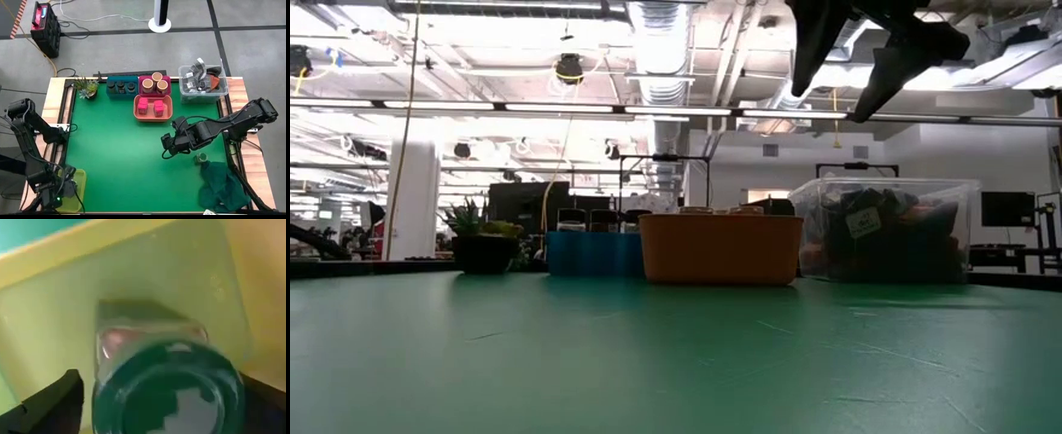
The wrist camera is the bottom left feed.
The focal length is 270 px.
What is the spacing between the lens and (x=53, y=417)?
0.231 feet

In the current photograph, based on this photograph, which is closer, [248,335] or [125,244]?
[125,244]

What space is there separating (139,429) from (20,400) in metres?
0.12

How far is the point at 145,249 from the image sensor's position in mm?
165

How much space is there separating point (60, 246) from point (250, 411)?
0.13m

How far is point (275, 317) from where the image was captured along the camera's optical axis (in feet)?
0.55

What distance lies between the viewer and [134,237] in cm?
16.3

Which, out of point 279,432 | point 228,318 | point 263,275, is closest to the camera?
point 279,432

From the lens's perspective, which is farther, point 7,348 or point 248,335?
point 248,335

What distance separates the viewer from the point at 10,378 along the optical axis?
167 mm

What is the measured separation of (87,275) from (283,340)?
127 millimetres

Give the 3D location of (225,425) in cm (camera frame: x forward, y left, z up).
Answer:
(8.1, -2.5, -3.0)

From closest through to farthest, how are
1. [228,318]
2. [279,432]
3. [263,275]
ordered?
1. [279,432]
2. [263,275]
3. [228,318]

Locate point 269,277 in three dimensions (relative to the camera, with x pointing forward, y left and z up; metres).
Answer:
(0.158, -0.072, 0.028)

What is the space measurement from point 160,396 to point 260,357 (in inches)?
5.22

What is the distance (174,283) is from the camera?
17.2 centimetres

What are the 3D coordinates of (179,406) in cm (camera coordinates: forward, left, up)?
(7.8, -1.0, -2.3)

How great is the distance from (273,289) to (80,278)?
114mm

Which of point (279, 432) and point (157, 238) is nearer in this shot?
point (279, 432)

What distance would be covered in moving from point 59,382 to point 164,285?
10.3 centimetres

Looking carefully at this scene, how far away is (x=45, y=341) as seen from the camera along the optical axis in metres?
0.17

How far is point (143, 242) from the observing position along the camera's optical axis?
164 millimetres

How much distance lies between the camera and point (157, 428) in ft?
0.26
